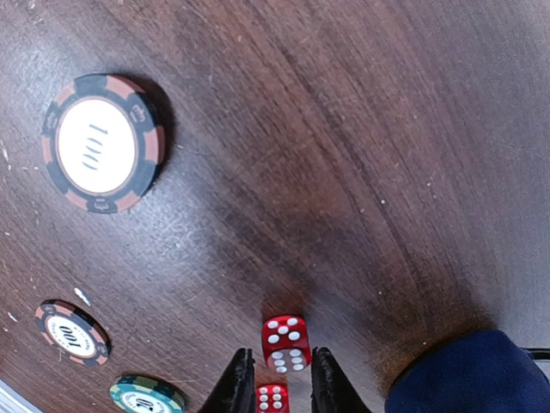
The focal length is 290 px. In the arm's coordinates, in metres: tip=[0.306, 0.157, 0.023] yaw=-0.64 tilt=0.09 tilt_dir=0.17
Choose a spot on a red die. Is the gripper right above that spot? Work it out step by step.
Red die: pixel (285, 342)
Going straight down, the gripper lands at: (283, 360)
Error right in the image ≈ 0.001 m
Error up in the image ≈ 0.008 m
Image right, in the arm's axes = (cos(yaw), sin(yaw)) = (cos(-0.64), sin(-0.64)) = (0.802, -0.597)
Image up, in the arm's axes = (-sin(yaw), cos(yaw)) = (0.597, 0.802)
Move = error right × image right + error up × image up = 0.001 × (0.802, -0.597) + 0.008 × (0.597, 0.802) = (0.006, 0.006) m
Target = tip + move = (0.306, 0.157) + (0.006, 0.006) = (0.312, 0.163) m
Length of the move = √(0.006² + 0.006²) = 0.008 m
Lined up (within 0.02 m)? 0.008 < 0.02, so yes
